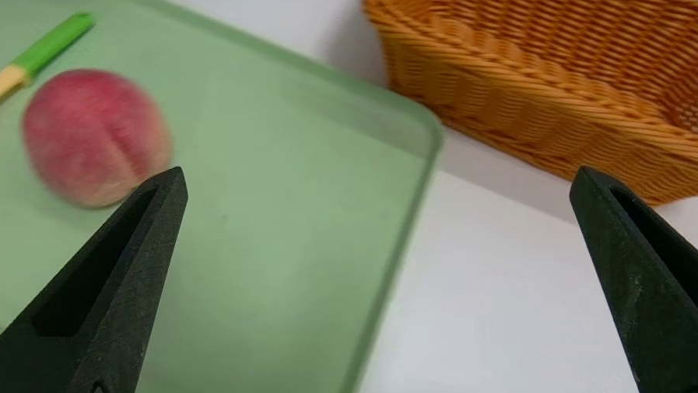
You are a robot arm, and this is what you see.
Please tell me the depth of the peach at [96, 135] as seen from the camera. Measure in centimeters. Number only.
24.2
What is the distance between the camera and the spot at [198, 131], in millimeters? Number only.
336
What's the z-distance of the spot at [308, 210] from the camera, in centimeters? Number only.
31.8
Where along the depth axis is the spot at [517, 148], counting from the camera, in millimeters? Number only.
381
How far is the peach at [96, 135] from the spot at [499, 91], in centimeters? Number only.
23.9
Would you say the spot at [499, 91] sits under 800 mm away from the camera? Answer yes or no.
yes
